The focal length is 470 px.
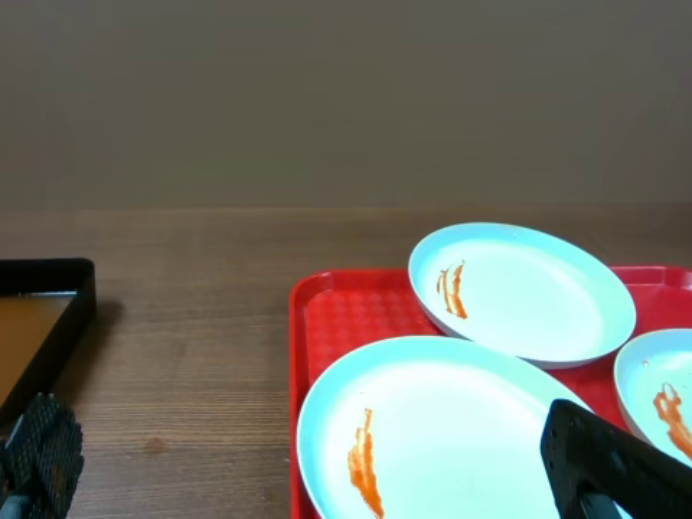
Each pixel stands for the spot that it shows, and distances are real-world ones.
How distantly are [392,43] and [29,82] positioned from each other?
409 millimetres

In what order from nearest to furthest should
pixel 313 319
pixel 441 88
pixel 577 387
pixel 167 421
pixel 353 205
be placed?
pixel 167 421 → pixel 577 387 → pixel 313 319 → pixel 441 88 → pixel 353 205

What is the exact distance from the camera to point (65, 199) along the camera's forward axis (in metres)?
0.569

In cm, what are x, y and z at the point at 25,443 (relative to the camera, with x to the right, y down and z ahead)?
(-5.4, 3.1, 7.5)

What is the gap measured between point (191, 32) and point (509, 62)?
35.4 centimetres

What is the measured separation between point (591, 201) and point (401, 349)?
439 millimetres

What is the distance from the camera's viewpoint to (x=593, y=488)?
82 mm

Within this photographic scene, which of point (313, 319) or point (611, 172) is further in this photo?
point (611, 172)

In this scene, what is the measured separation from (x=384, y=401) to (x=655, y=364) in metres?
0.201

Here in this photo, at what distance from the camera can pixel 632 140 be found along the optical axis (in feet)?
1.986

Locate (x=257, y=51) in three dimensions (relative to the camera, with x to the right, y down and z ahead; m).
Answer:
(-0.098, -0.228, 0.506)

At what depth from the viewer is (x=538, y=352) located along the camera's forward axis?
1.205ft

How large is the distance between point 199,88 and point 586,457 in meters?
0.535

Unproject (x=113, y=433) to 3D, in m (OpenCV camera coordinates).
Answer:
(-0.149, 0.111, 0.286)

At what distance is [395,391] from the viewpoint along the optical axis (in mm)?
329

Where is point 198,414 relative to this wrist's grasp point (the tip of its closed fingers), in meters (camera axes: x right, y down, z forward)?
(-0.091, 0.069, 0.210)

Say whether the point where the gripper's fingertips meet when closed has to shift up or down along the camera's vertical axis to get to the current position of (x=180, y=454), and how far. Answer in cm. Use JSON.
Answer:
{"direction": "down", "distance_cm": 8.5}

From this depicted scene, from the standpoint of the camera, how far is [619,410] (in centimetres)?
32.8

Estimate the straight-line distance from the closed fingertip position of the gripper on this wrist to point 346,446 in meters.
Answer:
0.210

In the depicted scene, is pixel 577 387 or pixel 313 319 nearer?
pixel 577 387

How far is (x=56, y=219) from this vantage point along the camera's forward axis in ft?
1.782

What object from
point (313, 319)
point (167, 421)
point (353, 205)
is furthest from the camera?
point (353, 205)

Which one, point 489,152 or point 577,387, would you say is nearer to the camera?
point 577,387

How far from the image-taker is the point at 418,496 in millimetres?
262

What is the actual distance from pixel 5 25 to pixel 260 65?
0.272 m

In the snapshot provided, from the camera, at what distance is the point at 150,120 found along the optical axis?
1.745ft

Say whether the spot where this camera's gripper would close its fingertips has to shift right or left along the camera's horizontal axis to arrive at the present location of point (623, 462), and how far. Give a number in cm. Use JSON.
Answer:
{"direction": "right", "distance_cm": 5.0}
